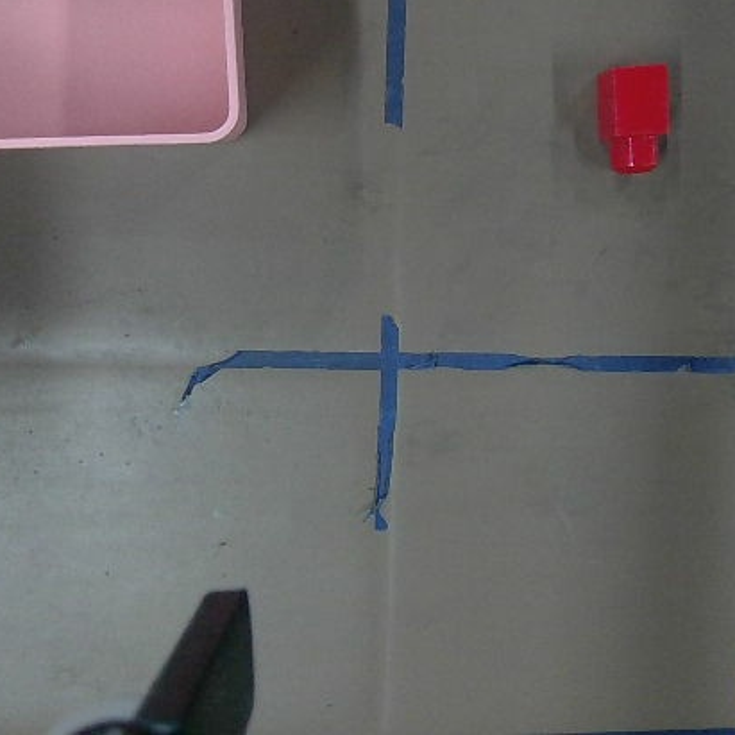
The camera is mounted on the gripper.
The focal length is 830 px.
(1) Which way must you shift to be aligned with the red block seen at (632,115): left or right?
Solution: right
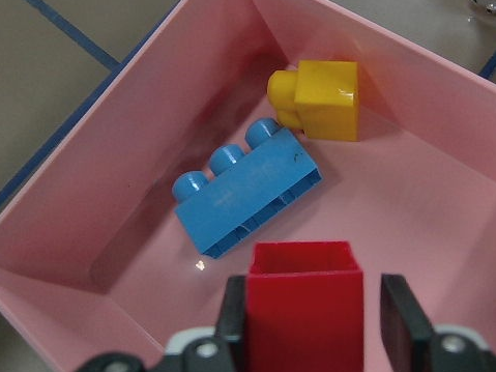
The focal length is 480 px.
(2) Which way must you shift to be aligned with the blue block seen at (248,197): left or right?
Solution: left
